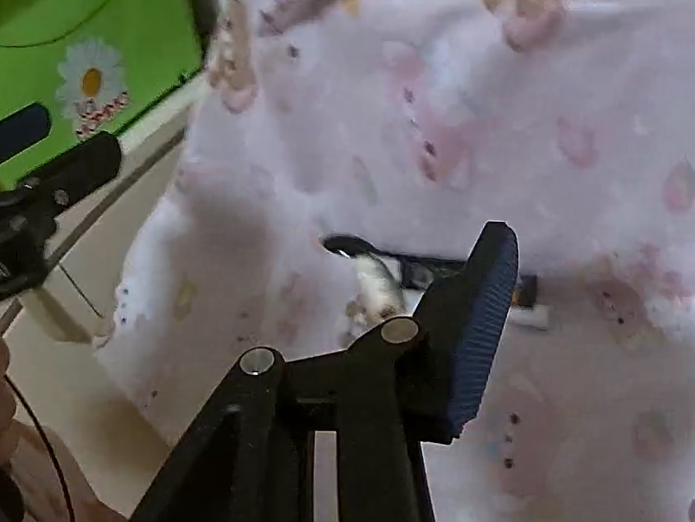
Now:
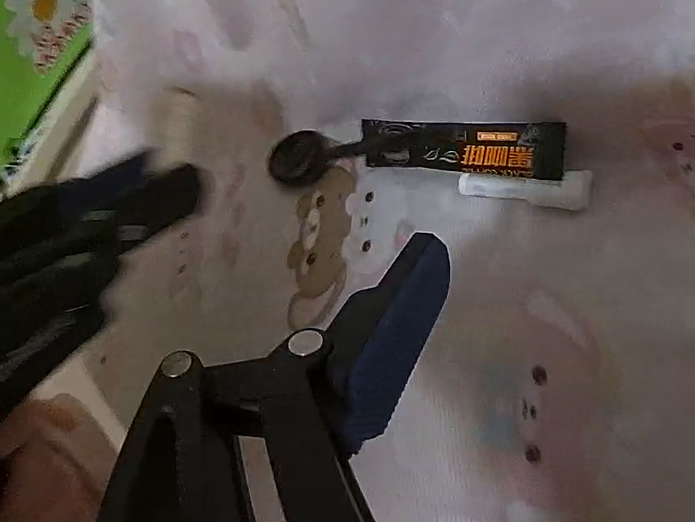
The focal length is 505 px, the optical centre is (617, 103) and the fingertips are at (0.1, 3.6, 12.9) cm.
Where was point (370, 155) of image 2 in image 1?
[402, 280]
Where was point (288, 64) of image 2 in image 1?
[348, 211]
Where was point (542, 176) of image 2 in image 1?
[521, 305]
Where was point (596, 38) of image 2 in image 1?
[559, 231]
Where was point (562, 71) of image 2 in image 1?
[538, 248]
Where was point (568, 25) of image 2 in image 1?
[544, 223]
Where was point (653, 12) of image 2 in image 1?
[591, 219]
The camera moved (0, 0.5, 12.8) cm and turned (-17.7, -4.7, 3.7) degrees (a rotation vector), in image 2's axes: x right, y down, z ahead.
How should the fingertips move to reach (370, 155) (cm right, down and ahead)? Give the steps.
In image 1: (402, 280)
Lens distortion: large, but it mostly cancels out here
Corrected for the turn = (402, 280) rotated by (17.7, 4.7, -3.7) degrees = (466, 126)
Disparity in x = 466 - 370 = 96 px
Pixels from centre = 466 - 617 = -151 px
Depth = (focal length · move right - pixels from centre · move ahead) / disparity = (505 · 0 - (-151) · 12.8) / 96 = (0 - (-1932.8)) / 96 = 1932.8 / 96 = 20.1 cm
Right of the camera ≈ -10.8 cm
Down from the camera ≈ 2.3 cm
From the fingertips = (right, down, depth) - fingertips = (-10.8, 2.3, 20.1) - (0.1, 3.6, 12.9) = (-10.9, -1.3, 7.2) cm
Is that point where the fingertips would close? no
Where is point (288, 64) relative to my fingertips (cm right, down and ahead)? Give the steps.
In image 1: (348, 211)
Lens distortion: too large to triangulate
Estimated depth ≈ 19.6 cm
Right of the camera ≈ -15.1 cm
Down from the camera ≈ -1.8 cm
From the fingertips = (right, down, depth) - fingertips = (-15.1, -1.8, 19.6) - (0.1, 3.6, 12.9) = (-15.2, -5.4, 6.7) cm
Is that point where the fingertips would close? no
